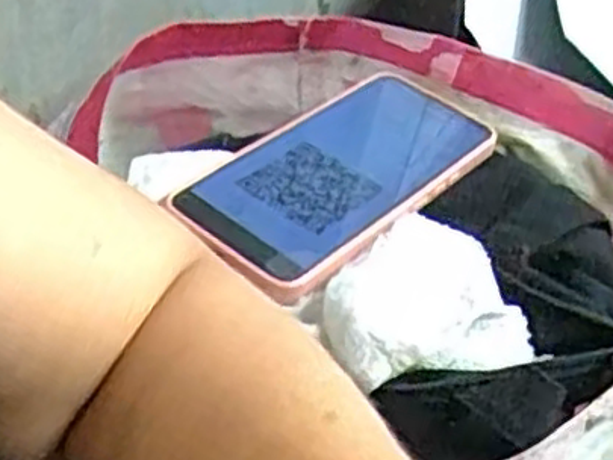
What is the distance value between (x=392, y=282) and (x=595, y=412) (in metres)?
0.094

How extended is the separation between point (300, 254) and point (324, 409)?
179 millimetres

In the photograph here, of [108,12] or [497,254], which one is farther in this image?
[108,12]

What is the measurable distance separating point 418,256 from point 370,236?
2.3cm

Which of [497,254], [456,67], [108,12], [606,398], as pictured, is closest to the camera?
[606,398]

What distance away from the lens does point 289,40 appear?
0.564 m

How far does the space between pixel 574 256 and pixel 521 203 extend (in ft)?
0.128

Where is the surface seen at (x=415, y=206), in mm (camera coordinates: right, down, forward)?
(50, -11, 447)

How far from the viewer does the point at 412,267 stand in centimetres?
41.7

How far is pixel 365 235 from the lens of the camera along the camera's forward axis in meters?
0.426

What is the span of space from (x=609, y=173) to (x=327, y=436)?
1.096 ft

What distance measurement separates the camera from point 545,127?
1.745ft

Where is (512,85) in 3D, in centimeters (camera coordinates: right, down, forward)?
(11.4, -8.0, 53.5)

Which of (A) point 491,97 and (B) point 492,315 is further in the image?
(A) point 491,97

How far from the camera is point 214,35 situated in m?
0.549

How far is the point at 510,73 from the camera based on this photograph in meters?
0.535

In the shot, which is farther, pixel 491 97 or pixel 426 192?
pixel 491 97

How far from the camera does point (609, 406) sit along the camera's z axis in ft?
1.223

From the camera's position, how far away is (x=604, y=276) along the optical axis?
1.393ft

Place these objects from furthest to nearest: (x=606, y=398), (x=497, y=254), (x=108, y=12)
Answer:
1. (x=108, y=12)
2. (x=497, y=254)
3. (x=606, y=398)

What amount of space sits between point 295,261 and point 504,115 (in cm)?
19.0

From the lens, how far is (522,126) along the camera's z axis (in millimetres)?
537

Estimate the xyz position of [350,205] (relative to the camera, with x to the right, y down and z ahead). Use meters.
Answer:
(0.020, -0.011, 0.437)
